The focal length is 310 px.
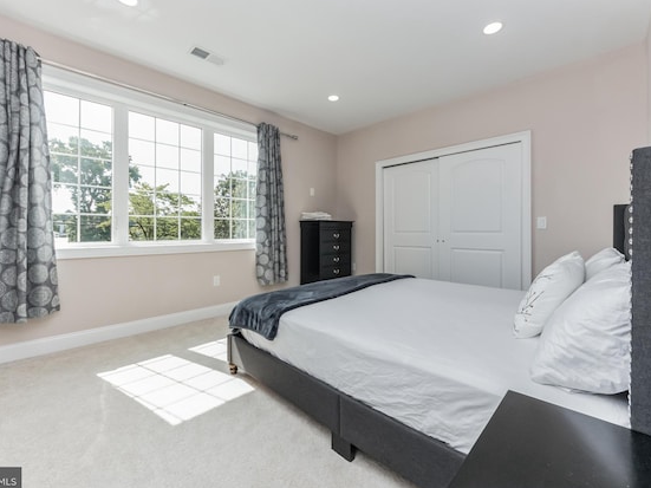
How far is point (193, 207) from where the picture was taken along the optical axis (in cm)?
342

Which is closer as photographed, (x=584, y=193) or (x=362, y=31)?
(x=362, y=31)

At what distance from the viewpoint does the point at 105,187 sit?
2798mm

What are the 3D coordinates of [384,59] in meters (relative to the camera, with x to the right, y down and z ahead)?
(0.53, -1.67, 2.82)

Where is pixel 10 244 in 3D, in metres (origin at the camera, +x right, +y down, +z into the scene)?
(-2.29, 0.00, 2.19)

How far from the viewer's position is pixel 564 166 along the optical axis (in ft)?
9.85

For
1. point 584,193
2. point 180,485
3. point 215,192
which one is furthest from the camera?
point 215,192

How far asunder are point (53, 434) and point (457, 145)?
13.5ft

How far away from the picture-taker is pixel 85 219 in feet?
8.86

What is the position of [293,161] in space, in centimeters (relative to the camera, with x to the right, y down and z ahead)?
(-45, -115, 429)

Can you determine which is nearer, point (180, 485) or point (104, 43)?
point (180, 485)

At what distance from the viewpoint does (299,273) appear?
4417 millimetres

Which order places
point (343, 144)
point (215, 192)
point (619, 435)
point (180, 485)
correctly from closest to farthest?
point (619, 435) → point (180, 485) → point (215, 192) → point (343, 144)

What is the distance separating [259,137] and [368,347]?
322 centimetres

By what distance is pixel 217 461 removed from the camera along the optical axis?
133 centimetres

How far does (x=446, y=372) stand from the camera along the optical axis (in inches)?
42.9

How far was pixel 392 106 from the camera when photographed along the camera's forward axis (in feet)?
12.6

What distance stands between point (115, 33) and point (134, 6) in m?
0.45

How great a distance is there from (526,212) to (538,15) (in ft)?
5.56

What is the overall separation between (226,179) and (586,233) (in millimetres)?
3735

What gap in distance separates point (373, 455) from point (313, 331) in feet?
1.82

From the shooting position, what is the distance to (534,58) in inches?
111
